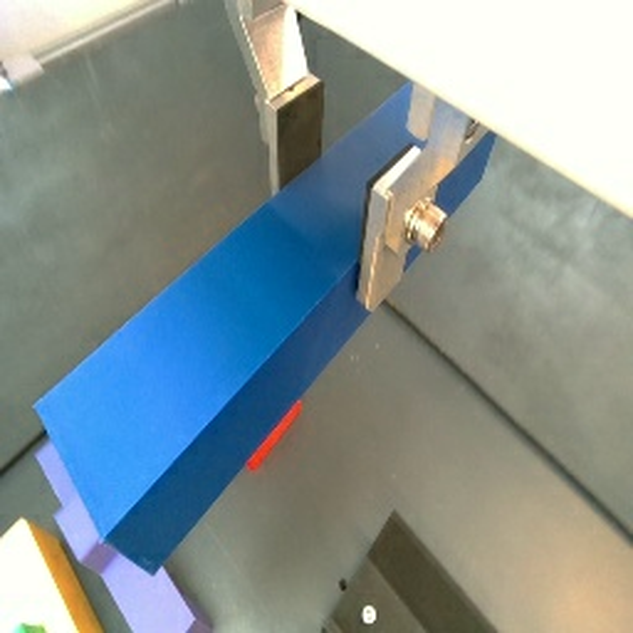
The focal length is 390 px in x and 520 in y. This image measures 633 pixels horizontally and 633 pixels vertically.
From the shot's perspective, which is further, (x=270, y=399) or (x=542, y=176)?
(x=542, y=176)

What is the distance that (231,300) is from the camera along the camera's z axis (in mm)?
131

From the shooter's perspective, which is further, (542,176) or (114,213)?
(114,213)

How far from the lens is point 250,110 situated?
0.464m

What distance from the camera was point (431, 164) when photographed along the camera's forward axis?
0.118 meters

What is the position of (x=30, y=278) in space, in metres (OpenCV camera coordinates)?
(-0.254, -0.028, 0.350)

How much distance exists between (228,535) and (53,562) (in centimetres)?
13.1

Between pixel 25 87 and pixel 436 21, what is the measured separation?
1.330ft

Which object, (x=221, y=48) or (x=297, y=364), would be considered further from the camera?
(x=221, y=48)

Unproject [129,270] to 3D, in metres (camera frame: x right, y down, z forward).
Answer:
(-0.185, -0.038, 0.398)

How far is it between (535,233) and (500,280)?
44mm

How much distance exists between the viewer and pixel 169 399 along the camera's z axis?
0.375 feet

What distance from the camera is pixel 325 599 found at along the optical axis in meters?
0.316

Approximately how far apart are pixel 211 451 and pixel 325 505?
0.252 meters

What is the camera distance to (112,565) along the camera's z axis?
262 millimetres

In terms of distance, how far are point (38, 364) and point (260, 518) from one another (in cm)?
23.3

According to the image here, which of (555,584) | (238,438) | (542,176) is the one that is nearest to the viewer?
(238,438)

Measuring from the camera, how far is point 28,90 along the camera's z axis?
34.3cm

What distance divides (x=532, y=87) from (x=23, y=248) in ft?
1.346

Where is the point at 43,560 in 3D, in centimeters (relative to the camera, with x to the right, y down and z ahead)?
(-19.1, 13.0, 27.5)

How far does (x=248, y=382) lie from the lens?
4.65 inches

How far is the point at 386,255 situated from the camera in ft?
0.445

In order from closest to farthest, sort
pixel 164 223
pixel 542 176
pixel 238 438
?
1. pixel 238 438
2. pixel 542 176
3. pixel 164 223
